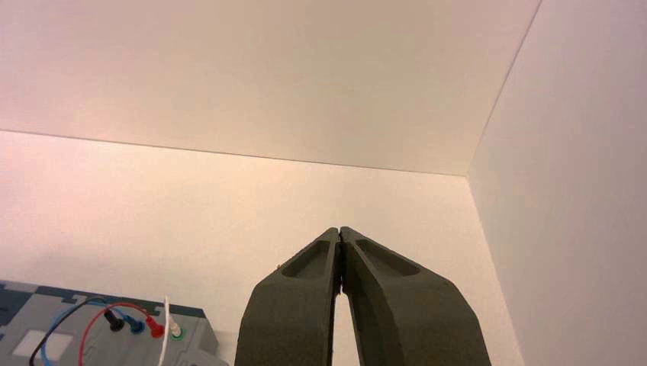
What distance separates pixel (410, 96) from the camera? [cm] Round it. 58 centimeters
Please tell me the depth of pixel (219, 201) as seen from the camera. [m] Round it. 0.60 meters
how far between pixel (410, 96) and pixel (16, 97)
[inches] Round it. 31 inches
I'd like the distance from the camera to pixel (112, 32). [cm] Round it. 56 centimeters
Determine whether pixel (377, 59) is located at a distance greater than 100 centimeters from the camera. no
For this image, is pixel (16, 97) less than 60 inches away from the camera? yes
